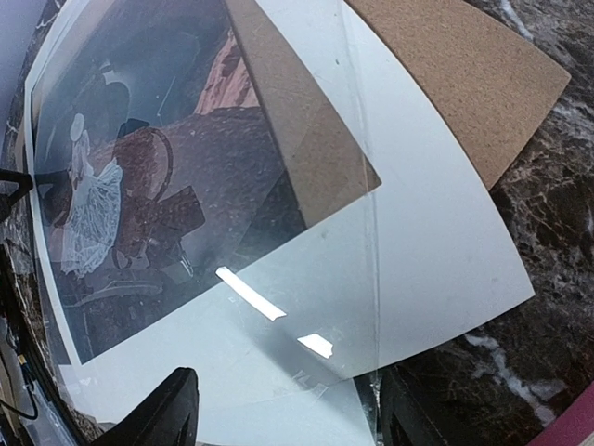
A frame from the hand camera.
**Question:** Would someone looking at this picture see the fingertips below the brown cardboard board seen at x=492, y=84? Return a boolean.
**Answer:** True

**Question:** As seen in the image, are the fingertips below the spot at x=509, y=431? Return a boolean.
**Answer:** False

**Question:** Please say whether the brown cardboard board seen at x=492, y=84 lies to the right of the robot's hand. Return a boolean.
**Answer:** True

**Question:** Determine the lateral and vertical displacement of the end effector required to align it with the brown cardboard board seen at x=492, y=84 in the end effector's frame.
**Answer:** Right 5.9 cm and up 9.2 cm

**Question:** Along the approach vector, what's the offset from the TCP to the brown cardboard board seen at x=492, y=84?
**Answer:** 2.3 cm

